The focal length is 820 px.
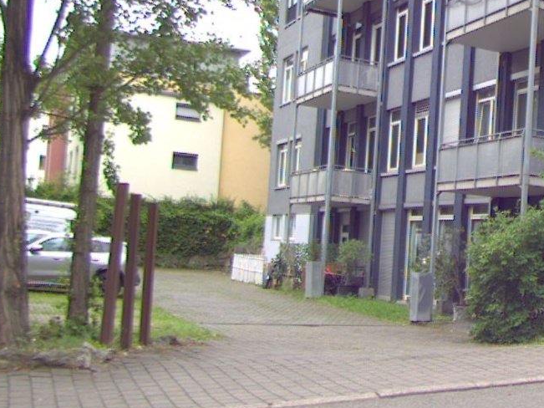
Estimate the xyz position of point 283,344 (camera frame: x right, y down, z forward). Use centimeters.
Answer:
(20, 202, 1256)

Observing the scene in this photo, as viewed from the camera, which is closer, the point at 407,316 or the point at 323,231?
the point at 407,316

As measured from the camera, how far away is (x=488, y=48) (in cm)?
2266

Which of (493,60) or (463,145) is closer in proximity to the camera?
(463,145)

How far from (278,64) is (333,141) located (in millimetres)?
8720

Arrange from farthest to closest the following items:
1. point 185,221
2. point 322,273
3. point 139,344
point 185,221 > point 322,273 > point 139,344

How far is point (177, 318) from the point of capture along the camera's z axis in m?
17.6

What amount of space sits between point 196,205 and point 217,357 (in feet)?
121

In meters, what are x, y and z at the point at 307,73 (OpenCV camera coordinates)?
(1.39, -4.67, 31.06)

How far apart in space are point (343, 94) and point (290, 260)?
6212 millimetres

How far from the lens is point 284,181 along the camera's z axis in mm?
38442

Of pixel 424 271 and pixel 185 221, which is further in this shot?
pixel 185 221

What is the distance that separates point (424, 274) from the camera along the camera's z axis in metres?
20.8

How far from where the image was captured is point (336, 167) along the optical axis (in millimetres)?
28966

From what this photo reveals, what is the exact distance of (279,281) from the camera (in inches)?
1244

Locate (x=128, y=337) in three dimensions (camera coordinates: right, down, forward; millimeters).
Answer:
(-1946, 1804, 12350)

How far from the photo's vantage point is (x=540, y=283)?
14.7 m

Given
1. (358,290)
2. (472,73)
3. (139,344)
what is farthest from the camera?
(358,290)

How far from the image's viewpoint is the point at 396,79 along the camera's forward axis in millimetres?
28422

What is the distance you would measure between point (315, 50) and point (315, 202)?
6.32m

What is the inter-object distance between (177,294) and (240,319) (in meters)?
6.50

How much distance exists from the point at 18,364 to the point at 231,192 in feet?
125

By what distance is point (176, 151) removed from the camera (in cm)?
5078
